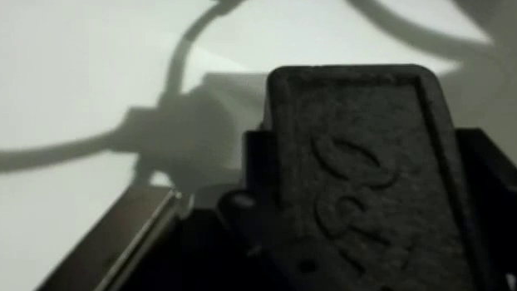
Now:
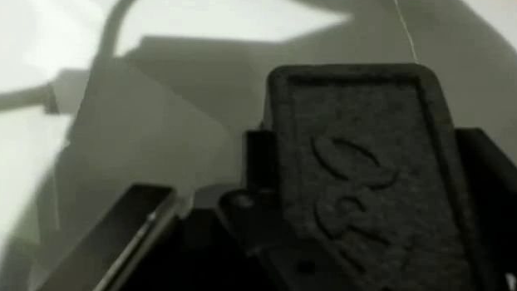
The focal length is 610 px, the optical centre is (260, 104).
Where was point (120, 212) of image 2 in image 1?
on the gripper
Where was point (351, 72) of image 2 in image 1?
moved
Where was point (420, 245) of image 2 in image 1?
moved
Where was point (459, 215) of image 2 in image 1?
on the gripper
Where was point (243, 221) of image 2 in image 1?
on the gripper
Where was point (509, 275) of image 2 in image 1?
on the gripper
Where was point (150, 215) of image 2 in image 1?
on the gripper
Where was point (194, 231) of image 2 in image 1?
on the gripper
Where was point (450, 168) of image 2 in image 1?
on the gripper
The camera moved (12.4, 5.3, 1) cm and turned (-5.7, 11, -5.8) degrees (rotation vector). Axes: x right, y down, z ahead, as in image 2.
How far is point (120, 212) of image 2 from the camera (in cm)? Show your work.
In image 1: it moves with the camera, so can't triangulate
Depth by eye ~ 11.8 cm
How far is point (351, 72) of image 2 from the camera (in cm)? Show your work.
In image 1: it moved, so can't triangulate
Depth by eye ~ 16.9 cm
